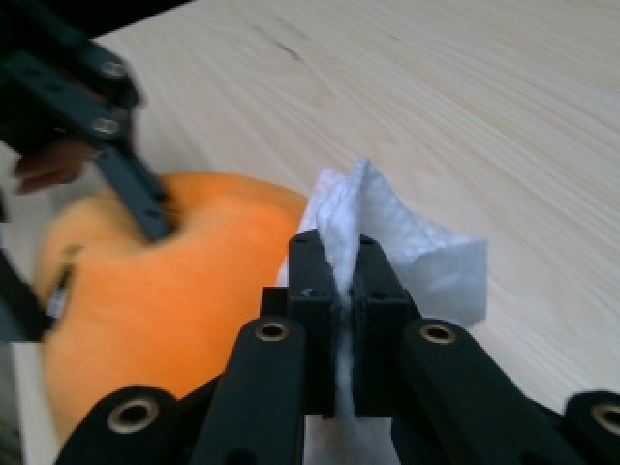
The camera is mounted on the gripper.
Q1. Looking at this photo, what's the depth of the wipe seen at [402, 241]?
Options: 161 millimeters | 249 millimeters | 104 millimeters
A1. 104 millimeters

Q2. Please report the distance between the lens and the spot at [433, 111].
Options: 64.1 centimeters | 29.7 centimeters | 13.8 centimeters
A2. 29.7 centimeters

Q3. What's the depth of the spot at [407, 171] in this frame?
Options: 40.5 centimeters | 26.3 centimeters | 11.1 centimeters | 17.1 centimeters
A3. 26.3 centimeters

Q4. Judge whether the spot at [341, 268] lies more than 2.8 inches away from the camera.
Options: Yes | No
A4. Yes

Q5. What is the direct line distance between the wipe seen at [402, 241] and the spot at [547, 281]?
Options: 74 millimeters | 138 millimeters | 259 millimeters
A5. 138 millimeters

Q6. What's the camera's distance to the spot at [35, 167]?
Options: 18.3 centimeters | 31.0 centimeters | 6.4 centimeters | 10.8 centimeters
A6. 18.3 centimeters

